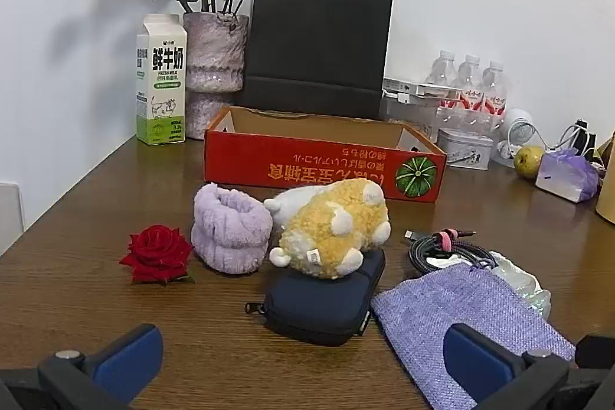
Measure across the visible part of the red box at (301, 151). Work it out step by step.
True size ~ 32.2 cm
Opposite edges: (205, 142), (445, 165)
Apparent size = sqrt((445 - 205)**2 + (165 - 142)**2) = 241 px
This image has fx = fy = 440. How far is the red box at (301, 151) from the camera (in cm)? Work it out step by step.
Depth = focal length * true size / apparent size = 440 * 32.2 / 241 = 58.8 cm
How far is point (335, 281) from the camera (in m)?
0.324
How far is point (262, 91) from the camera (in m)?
0.782
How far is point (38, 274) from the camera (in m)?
0.332
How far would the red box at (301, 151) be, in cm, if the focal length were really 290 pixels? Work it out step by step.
Depth = focal length * true size / apparent size = 290 * 32.2 / 241 = 38.7 cm
